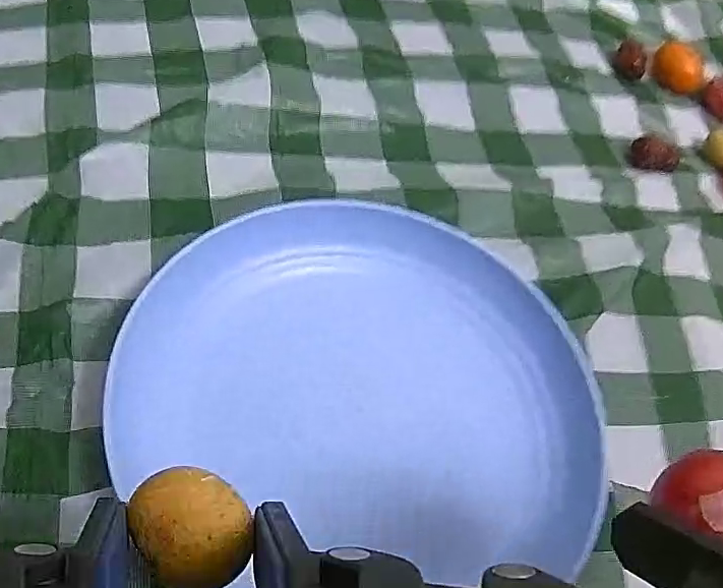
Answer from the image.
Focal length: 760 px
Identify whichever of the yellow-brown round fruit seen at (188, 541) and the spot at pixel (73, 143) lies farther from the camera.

spot at pixel (73, 143)

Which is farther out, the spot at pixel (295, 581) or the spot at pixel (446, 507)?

spot at pixel (446, 507)

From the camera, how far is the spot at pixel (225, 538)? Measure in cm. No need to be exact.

13

